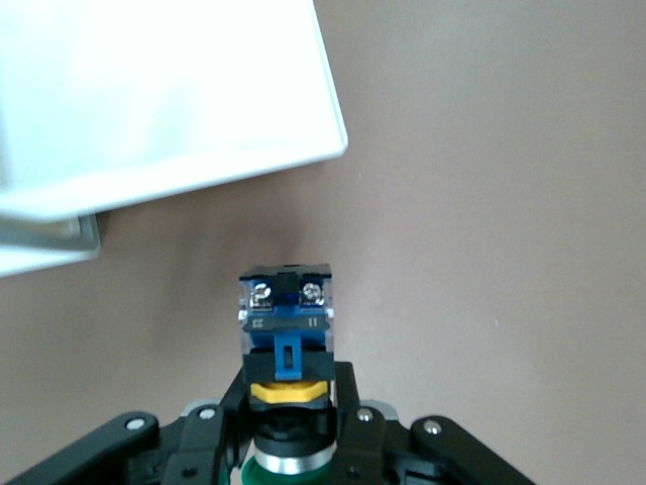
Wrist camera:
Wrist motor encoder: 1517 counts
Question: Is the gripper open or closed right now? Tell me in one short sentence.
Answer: The gripper is closed around the blue and black part.

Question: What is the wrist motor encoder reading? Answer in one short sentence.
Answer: The wrist motor encoder reads 1517 counts.

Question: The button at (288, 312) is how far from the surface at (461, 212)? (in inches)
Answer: 9.5 inches

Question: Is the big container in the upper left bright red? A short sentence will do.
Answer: No, the container is white.

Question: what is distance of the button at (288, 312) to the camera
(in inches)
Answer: 4.7 inches

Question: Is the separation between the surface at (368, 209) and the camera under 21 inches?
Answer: yes

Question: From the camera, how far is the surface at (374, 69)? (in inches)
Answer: 13.0 inches

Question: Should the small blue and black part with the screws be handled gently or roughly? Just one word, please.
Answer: Gently

